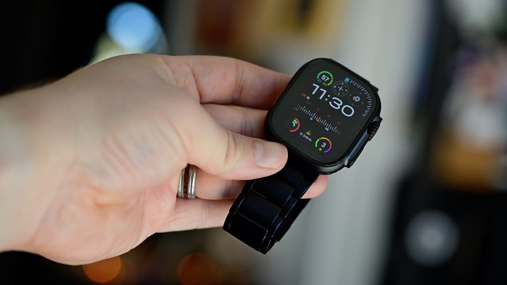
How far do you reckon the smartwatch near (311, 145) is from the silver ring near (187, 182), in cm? I'd say 6.4 centimeters.
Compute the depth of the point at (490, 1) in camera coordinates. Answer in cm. The point at (490, 1) sits about 42.3 centimeters away.
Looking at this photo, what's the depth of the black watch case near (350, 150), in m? About 0.281 meters.
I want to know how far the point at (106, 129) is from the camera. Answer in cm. I'd say 23.9 centimeters.
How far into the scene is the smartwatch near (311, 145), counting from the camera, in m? The smartwatch near (311, 145) sits about 0.285 meters away.
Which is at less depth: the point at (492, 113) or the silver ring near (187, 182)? The silver ring near (187, 182) sits closer.
